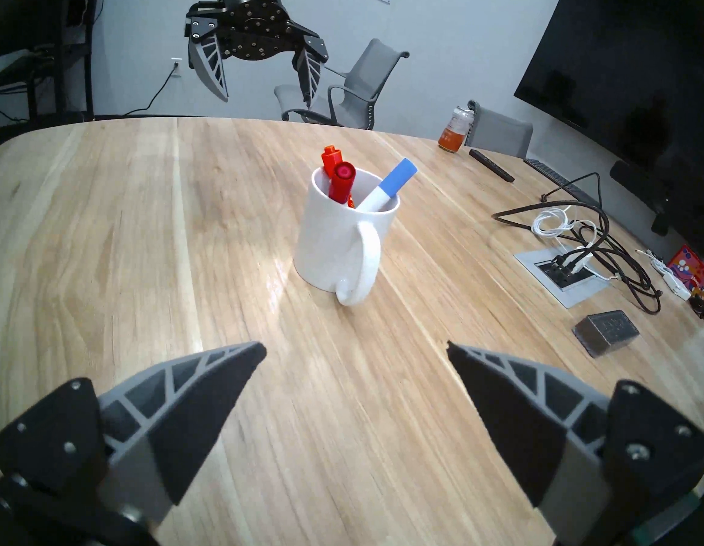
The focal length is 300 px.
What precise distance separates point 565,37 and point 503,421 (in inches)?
59.52

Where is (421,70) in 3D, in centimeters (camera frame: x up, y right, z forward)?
(129.2, 44.4, 174.2)

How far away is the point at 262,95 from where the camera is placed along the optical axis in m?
2.006

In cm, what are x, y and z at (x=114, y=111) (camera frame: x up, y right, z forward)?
(108.3, -160.7, 167.4)

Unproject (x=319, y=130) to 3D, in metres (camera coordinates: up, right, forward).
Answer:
(0.310, -0.072, 0.624)

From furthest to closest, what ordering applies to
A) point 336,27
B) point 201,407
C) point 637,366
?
1. point 336,27
2. point 637,366
3. point 201,407

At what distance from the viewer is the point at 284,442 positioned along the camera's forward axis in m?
0.185

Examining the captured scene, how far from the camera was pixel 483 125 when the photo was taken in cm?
102.4

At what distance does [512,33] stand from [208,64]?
166.1 cm

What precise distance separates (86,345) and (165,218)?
0.527 feet

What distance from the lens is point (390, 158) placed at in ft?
2.057

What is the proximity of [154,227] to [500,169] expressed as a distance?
2.891ft

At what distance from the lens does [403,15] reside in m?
1.772

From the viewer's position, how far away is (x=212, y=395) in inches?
3.10

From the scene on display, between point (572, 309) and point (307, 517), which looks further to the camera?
point (572, 309)

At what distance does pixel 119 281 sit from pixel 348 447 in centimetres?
22.7

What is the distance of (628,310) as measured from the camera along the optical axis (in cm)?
47.0

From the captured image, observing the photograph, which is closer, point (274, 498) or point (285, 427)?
point (274, 498)

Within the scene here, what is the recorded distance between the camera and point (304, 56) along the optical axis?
289 millimetres

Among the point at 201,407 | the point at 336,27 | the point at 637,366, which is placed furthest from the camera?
the point at 336,27

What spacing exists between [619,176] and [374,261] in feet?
3.954

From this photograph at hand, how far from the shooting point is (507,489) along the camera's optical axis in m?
0.196
